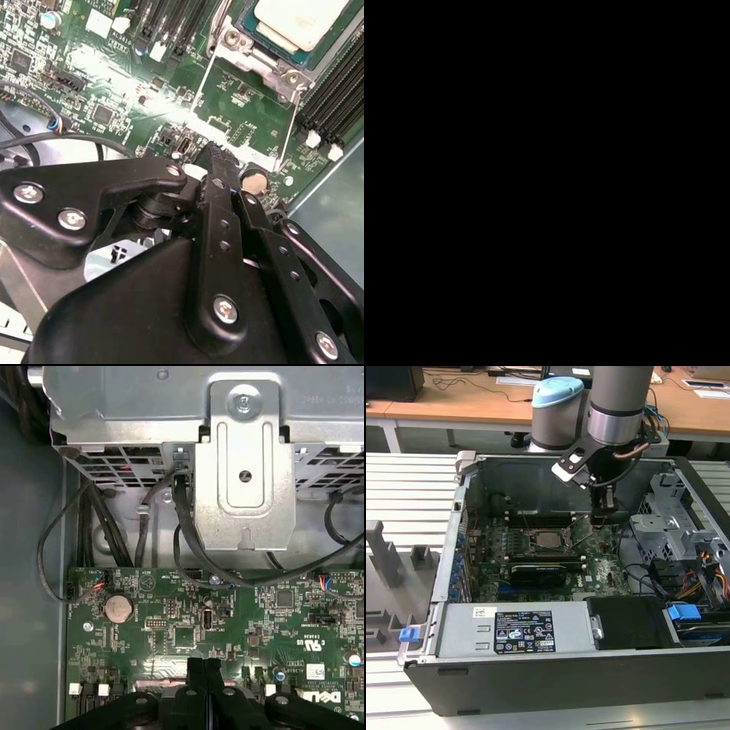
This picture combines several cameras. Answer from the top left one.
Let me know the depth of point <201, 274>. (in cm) 6.9 cm
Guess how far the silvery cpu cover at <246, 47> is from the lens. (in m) 0.177 m
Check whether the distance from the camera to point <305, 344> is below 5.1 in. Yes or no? yes
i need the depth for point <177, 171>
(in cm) 12.0 cm
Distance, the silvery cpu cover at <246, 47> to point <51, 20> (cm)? 11.2 cm
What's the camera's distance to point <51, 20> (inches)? 6.7 in
